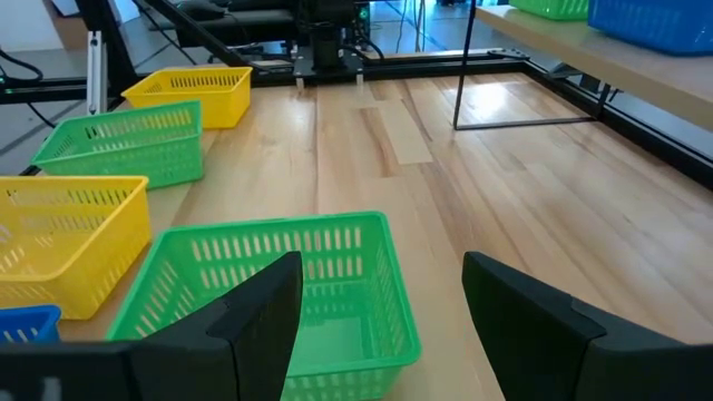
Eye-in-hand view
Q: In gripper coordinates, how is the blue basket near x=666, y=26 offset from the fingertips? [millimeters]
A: 174 millimeters to the right / 79 millimeters up / 140 millimeters forward
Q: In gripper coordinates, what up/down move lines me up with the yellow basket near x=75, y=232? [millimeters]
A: 83 millimeters down
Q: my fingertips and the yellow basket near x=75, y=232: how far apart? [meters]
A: 0.340 meters
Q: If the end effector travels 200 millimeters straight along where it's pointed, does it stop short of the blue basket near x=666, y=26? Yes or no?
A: no
